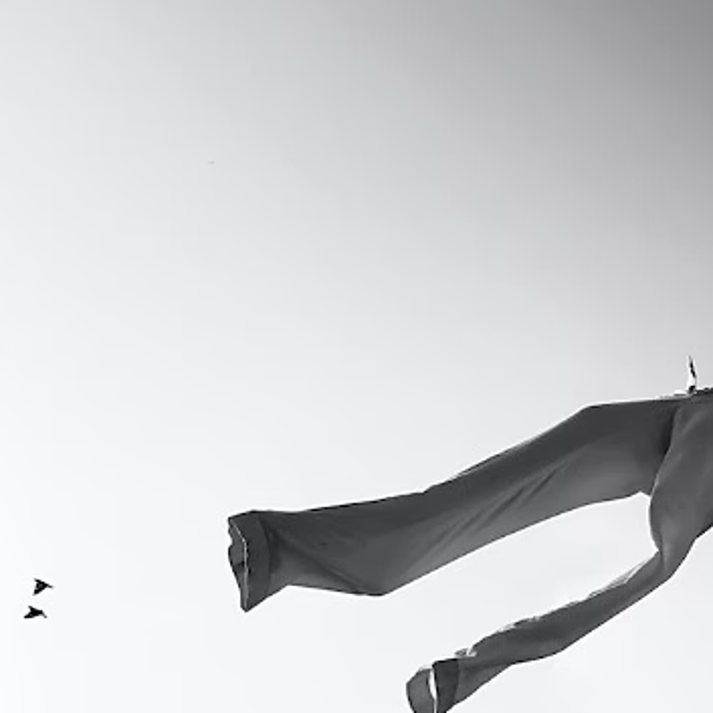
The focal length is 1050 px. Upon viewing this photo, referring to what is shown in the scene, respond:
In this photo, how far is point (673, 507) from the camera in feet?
10.2

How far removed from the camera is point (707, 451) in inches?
125

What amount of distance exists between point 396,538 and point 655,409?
3.18 ft

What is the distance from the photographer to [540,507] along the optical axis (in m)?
3.23

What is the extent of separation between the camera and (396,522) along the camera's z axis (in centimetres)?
302

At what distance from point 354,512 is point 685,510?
102 cm

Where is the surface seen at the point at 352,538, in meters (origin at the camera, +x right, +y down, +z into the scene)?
(-0.01, 0.51, 2.95)

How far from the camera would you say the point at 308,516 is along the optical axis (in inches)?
115

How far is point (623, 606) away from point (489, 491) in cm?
52

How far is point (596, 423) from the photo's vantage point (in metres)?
3.28

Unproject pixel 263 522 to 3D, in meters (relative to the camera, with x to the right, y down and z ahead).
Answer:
(-0.24, 0.44, 2.84)

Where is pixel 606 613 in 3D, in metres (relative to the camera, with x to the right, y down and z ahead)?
(0.71, 0.74, 2.93)

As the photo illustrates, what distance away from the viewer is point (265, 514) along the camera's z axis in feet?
9.37

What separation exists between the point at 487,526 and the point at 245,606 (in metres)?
0.82

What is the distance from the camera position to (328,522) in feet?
9.63

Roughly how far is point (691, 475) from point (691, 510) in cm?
11

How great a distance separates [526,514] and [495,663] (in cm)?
63

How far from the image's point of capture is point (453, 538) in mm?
3116
